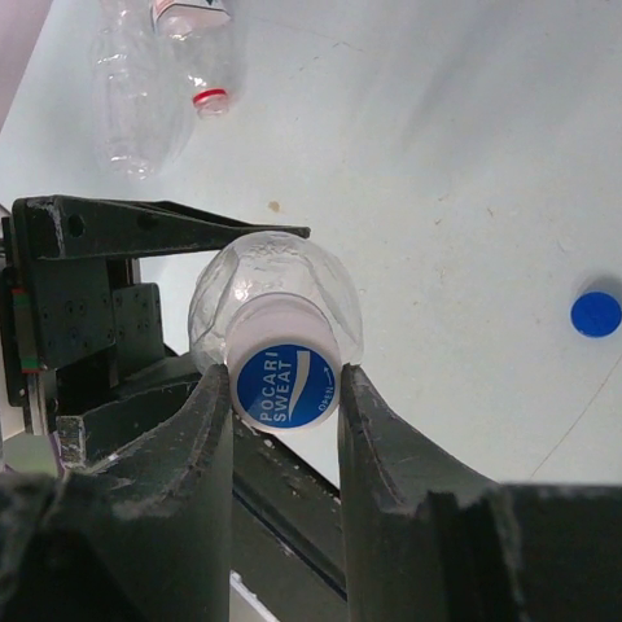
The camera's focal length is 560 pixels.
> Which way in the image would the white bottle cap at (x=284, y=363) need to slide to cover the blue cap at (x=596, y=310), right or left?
right
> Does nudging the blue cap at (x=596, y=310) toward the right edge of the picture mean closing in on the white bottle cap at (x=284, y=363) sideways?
no
